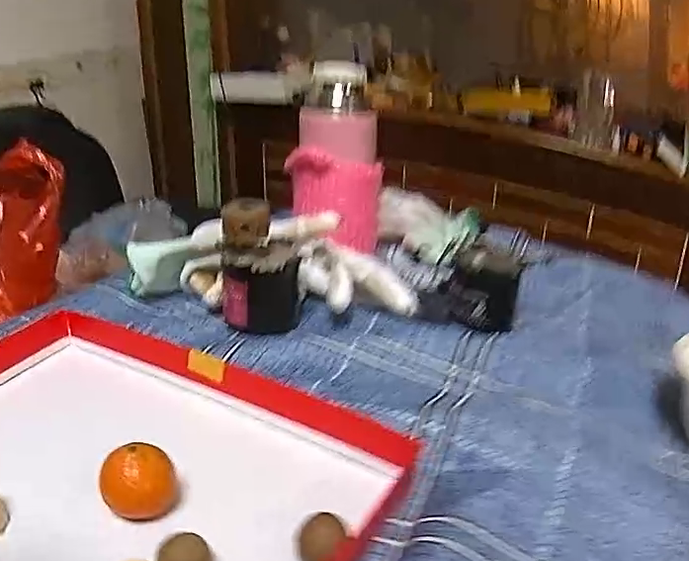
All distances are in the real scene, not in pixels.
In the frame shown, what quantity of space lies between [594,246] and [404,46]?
0.652 m

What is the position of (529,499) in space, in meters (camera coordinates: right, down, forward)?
(0.097, 0.102, 0.285)

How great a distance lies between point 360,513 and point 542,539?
9.0 centimetres

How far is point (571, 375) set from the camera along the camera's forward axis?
41.3cm

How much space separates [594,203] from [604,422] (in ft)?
2.833

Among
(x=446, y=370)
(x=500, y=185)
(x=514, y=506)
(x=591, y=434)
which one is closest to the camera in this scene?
(x=514, y=506)

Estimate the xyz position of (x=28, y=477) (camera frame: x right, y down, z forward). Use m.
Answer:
(-0.158, 0.095, 0.264)

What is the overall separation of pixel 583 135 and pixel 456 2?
0.442m

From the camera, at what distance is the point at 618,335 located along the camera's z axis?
0.483 meters

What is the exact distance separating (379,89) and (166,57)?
64.9cm

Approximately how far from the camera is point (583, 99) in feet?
3.722

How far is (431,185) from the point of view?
1.257 m

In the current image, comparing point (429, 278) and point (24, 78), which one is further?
point (24, 78)

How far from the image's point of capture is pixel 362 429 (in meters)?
0.299

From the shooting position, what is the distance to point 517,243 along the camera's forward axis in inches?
25.83

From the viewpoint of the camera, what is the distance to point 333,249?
458 mm

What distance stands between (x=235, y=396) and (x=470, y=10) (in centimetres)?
128.5

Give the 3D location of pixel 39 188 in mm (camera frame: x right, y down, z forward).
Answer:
(-430, -156, 813)

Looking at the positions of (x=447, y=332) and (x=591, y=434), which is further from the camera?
(x=447, y=332)

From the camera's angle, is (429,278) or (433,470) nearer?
(433,470)

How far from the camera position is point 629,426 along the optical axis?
36.6 cm

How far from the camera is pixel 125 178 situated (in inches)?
72.06

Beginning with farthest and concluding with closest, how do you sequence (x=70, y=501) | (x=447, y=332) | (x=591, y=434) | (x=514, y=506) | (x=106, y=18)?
(x=106, y=18) > (x=447, y=332) > (x=591, y=434) > (x=514, y=506) > (x=70, y=501)
